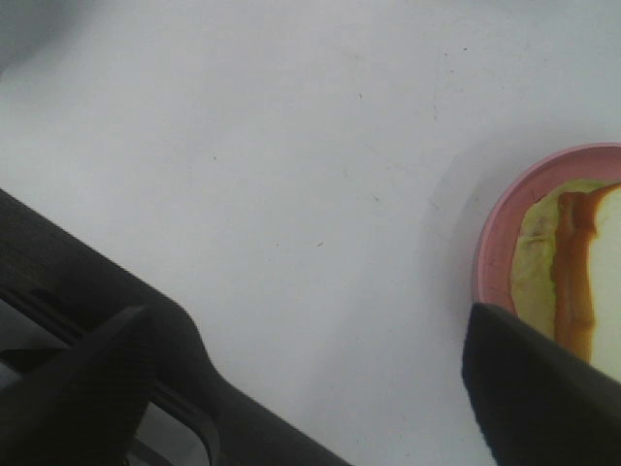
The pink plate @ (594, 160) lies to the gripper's right.
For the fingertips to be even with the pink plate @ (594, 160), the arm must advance 23.2 centimeters.
